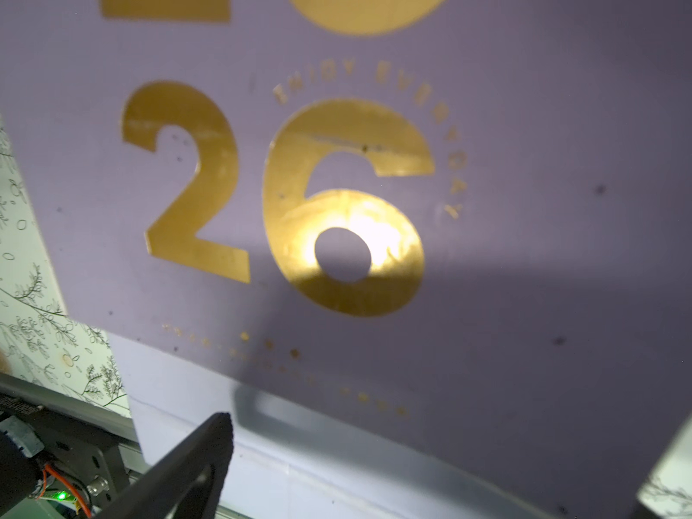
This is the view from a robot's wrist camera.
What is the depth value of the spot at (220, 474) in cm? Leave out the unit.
9.4
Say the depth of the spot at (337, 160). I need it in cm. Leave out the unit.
6.3
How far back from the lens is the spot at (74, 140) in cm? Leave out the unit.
8.6
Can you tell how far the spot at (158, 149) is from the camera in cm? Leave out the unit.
7.8
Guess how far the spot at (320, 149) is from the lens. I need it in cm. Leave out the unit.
6.4
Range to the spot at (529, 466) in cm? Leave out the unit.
7.4
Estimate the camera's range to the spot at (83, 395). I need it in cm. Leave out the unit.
22.1
